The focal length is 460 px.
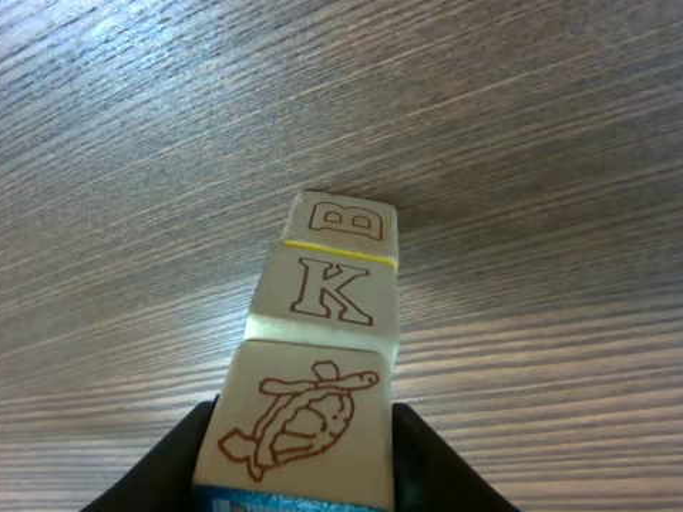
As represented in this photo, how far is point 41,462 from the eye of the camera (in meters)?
0.240

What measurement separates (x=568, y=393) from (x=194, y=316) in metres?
0.140

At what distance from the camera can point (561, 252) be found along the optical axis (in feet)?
0.466

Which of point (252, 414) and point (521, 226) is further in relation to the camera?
point (521, 226)

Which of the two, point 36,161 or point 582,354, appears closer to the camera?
point 36,161

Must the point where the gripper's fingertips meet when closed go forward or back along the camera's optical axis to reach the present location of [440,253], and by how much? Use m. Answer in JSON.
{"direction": "forward", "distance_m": 0.051}

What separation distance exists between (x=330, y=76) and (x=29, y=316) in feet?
0.511

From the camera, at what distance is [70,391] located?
0.202m

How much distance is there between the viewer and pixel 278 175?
136 mm

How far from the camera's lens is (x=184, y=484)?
0.066 m

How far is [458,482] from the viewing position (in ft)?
0.207

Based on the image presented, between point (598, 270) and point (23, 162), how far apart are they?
183mm

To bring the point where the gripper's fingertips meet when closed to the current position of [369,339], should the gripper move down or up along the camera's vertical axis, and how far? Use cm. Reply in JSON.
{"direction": "up", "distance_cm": 1.8}

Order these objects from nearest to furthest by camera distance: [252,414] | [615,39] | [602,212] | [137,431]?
1. [252,414]
2. [615,39]
3. [602,212]
4. [137,431]

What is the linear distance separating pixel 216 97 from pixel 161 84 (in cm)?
1.6

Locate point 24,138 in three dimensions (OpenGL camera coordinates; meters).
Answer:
(-0.100, 0.037, -0.137)

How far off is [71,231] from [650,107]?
6.92 inches

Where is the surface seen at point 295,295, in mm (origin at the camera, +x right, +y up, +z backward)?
(-10, -8, -96)

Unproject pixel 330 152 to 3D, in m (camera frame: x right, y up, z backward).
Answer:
(-0.003, 0.029, -0.131)

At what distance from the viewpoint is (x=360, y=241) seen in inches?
4.58

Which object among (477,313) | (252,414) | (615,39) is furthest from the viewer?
(477,313)

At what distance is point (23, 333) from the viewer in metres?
0.185

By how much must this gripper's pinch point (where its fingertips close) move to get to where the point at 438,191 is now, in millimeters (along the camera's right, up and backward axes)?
(36, 53, -40)

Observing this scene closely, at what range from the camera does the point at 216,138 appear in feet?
0.432

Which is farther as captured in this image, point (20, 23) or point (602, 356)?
point (602, 356)

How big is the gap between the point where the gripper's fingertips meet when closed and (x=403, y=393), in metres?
0.094

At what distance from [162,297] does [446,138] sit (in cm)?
11.3
